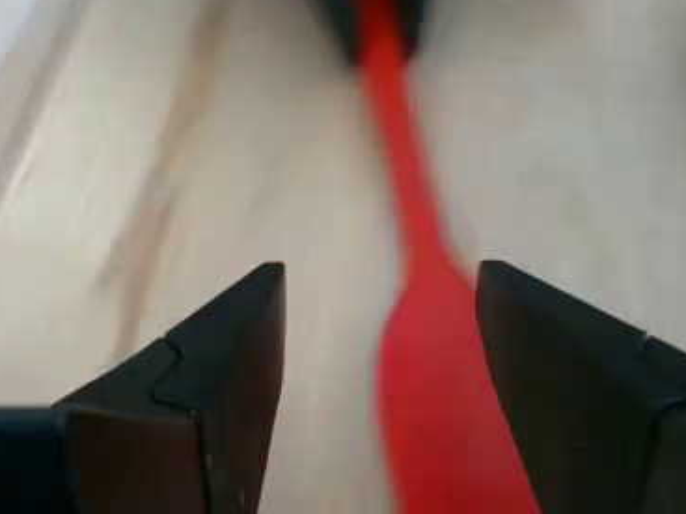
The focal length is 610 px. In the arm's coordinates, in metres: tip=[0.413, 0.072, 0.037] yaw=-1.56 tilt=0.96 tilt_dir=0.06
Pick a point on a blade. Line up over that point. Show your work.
Blade: pixel (440, 384)
Going straight down, the gripper lands at: (378, 356)
Error right in the image ≈ 0.014 m
Error up in the image ≈ -0.007 m
Image right, in the arm's axes = (cos(yaw), sin(yaw)) = (cos(-1.56), sin(-1.56)) = (0.011, -1.000)
Image up, in the arm's axes = (-sin(yaw), cos(yaw)) = (1.000, 0.011)
Move = error right × image right + error up × image up = 0.014 × (0.011, -1.000) + (-0.007) × (1.000, 0.011) = (-0.007, -0.014) m
New position = tip + move = (0.413, 0.072) + (-0.007, -0.014) = (0.406, 0.058) m
Distance to move = √((-0.007)² + (-0.014)²) = 0.016 m
Lined up before moving (within 0.02 m)? 0.016 < 0.02, so yes
